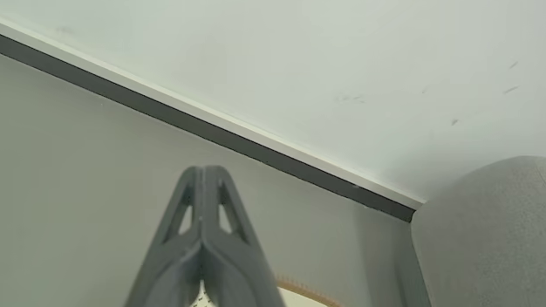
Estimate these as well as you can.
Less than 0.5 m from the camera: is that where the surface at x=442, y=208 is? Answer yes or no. no
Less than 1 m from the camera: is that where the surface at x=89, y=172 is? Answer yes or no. yes
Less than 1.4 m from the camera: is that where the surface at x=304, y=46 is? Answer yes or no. yes
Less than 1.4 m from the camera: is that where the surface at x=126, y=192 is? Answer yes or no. yes
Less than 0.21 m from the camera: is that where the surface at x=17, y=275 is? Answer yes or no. no
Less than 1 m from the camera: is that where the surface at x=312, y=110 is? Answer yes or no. yes
